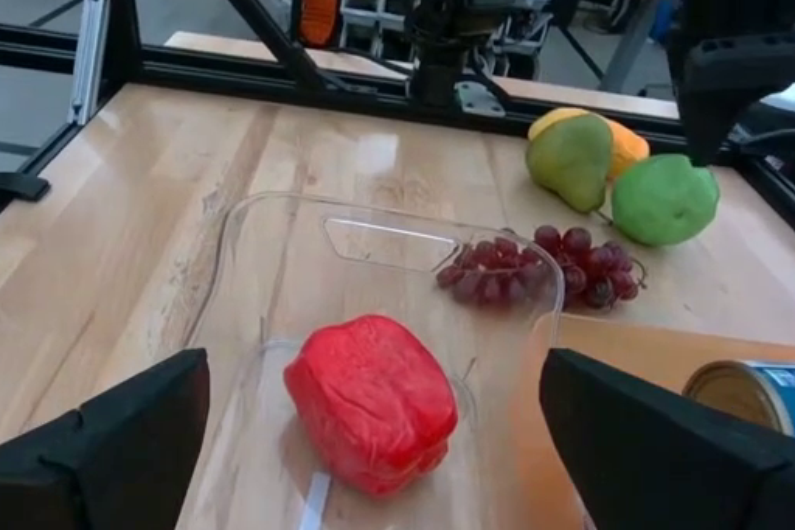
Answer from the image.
If the camera pans right, does the pear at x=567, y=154 leave the frame later or earlier than whatever is at the centre right now?
Answer: later
Which side of the pear would you tap to send it toward the middle of the picture, left or right?
Answer: right
